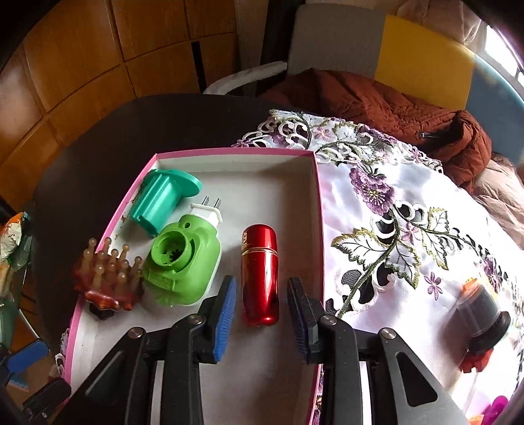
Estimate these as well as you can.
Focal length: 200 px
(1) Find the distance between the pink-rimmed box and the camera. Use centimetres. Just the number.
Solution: 11
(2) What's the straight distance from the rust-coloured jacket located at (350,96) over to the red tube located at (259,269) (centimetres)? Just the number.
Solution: 54
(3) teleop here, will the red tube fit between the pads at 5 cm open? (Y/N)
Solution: Y.
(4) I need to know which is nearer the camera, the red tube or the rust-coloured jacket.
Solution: red tube
